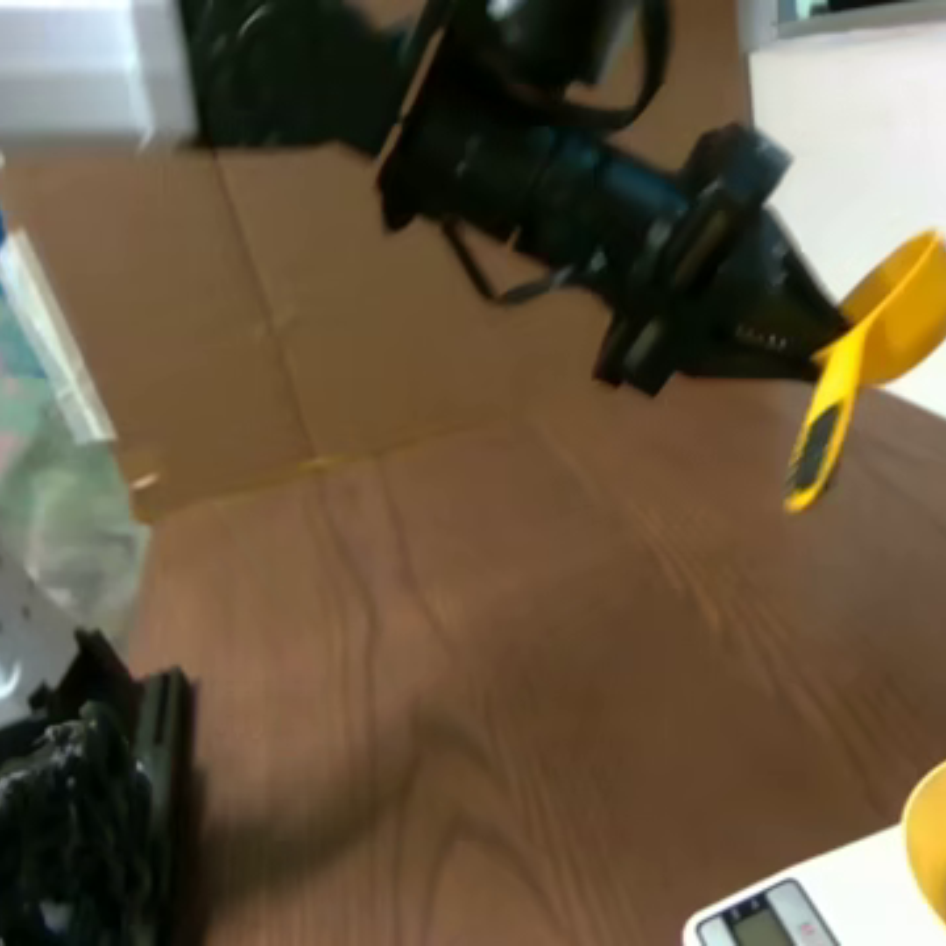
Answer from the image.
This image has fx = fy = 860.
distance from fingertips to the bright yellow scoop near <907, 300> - 10.0 inches.
